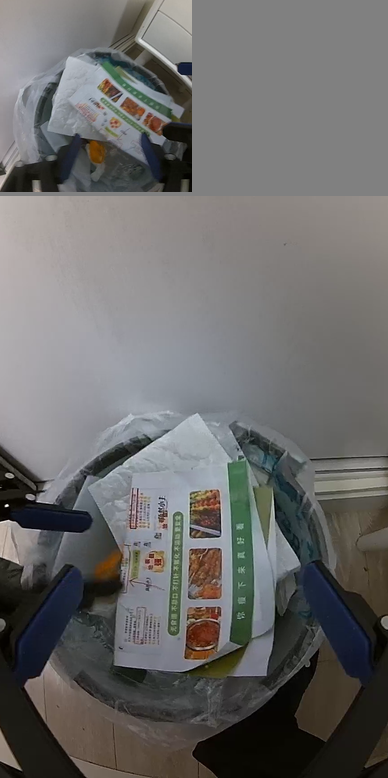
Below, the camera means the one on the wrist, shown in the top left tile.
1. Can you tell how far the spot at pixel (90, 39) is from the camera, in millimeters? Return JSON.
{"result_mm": 324}
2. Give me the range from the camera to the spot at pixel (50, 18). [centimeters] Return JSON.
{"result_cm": 15.7}
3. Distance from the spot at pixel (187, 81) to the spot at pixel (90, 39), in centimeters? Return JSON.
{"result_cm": 30.9}
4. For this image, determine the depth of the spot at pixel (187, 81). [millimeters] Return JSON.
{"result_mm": 250}
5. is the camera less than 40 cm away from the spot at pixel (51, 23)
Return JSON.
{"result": true}
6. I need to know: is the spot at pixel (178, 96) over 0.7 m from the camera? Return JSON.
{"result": false}
